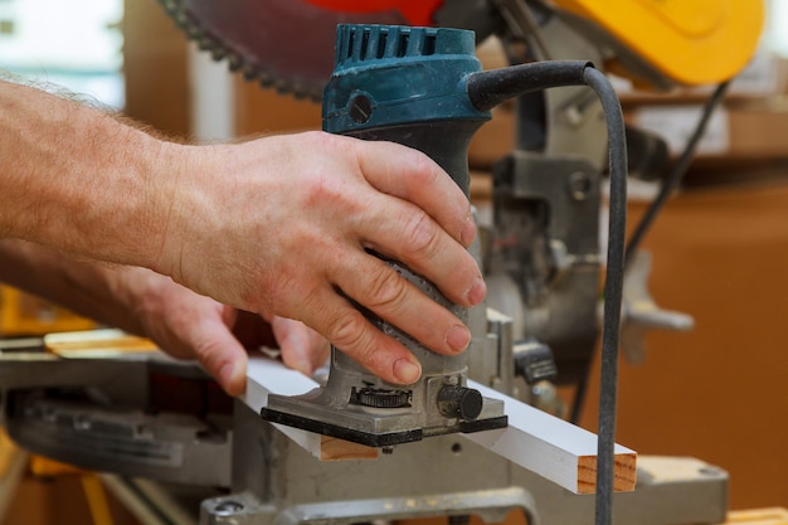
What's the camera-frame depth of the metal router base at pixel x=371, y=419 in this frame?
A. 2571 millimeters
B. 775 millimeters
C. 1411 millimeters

B. 775 millimeters

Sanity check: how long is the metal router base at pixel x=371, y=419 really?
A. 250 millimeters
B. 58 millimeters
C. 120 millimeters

C. 120 millimeters

